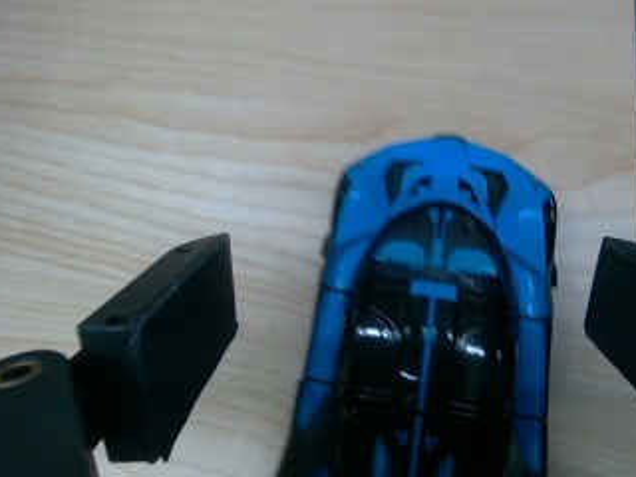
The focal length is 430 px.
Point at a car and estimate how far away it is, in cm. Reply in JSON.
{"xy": [424, 390], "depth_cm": 8.8}
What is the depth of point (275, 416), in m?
0.13
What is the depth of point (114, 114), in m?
0.19
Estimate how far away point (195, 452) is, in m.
0.13
